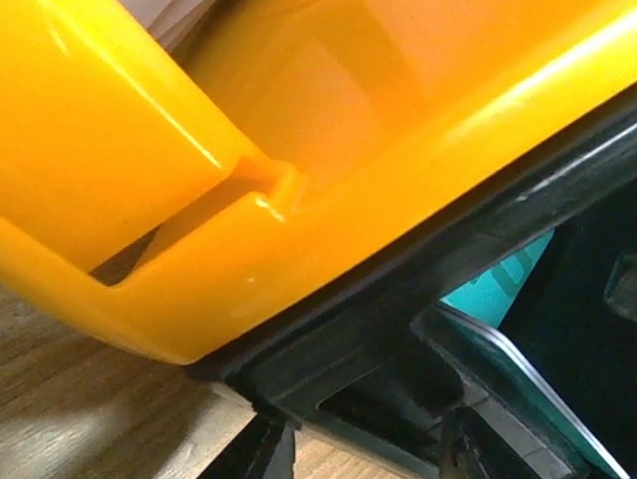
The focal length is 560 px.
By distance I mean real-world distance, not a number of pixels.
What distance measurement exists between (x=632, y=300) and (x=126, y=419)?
0.307 feet

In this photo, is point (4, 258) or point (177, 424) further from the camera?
point (177, 424)

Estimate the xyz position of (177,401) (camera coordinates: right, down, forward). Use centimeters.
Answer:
(-2.5, 2.9, 10.1)

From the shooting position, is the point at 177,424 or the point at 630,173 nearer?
the point at 630,173

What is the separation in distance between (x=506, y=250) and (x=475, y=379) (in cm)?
3.3

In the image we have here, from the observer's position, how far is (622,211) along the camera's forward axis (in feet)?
0.563

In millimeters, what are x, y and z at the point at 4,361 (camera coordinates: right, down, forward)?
(-44, 17, 82)

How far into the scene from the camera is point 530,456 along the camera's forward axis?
10.8cm

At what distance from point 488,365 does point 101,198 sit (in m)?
0.060

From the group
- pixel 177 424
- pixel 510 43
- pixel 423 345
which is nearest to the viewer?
pixel 510 43

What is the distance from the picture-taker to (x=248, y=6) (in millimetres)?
86

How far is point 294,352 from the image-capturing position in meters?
0.065

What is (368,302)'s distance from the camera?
0.061 m

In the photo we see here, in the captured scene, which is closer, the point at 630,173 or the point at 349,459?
the point at 630,173

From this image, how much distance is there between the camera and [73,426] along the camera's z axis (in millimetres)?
88

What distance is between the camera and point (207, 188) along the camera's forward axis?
0.054 m

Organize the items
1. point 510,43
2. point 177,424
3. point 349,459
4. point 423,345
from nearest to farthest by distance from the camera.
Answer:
point 510,43, point 423,345, point 177,424, point 349,459

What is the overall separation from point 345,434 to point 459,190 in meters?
0.045

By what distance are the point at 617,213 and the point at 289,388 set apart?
0.477 feet

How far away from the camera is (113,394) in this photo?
93 millimetres

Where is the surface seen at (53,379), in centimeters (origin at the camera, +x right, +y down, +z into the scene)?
(-3.9, 2.1, 8.6)

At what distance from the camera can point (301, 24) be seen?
0.236 feet

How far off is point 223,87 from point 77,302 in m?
0.034
